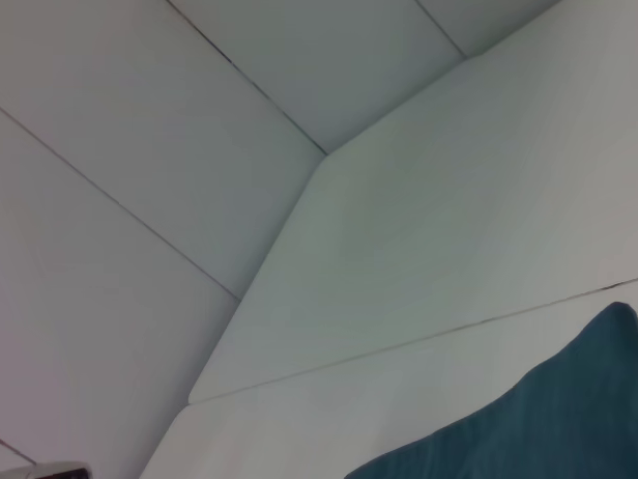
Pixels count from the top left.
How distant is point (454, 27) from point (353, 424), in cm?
roughly 67.6 cm
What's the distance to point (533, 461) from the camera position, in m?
roughly 0.392 m
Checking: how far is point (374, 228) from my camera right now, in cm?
roughly 85.2 cm
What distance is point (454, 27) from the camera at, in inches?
roughly 39.1 in
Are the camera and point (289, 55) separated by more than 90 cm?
yep
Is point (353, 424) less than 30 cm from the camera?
nope
